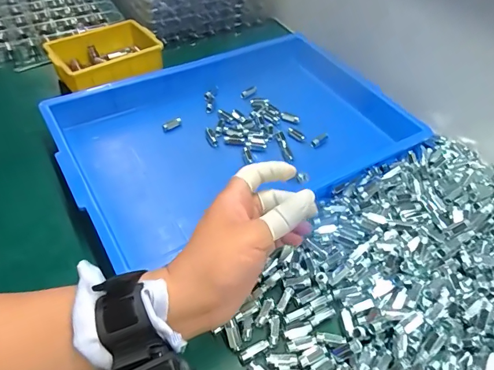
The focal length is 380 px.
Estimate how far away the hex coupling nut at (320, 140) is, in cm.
52.0
